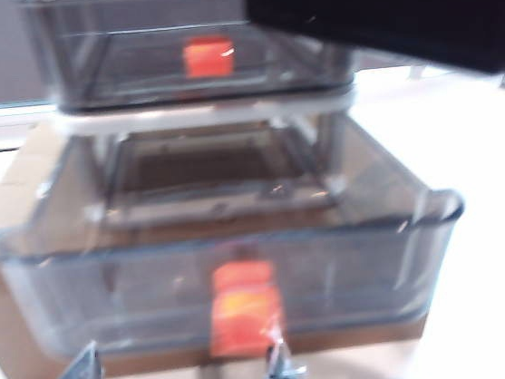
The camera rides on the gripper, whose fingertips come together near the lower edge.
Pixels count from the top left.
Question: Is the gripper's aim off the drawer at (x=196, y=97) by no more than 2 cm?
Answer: No.

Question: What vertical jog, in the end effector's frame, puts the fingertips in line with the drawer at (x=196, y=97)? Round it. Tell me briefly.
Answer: Move the gripper 3 cm up.

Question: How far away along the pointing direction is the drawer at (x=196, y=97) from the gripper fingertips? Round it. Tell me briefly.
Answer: Roughly 11 cm.

